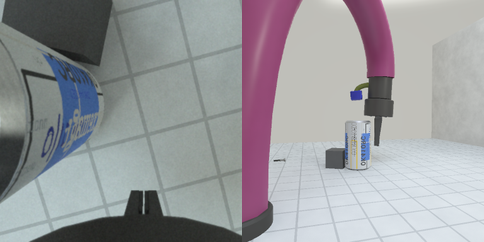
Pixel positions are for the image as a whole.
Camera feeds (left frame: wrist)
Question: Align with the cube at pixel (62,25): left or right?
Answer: That's left.

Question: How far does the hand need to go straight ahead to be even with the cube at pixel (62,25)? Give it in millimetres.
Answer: 8 millimetres.

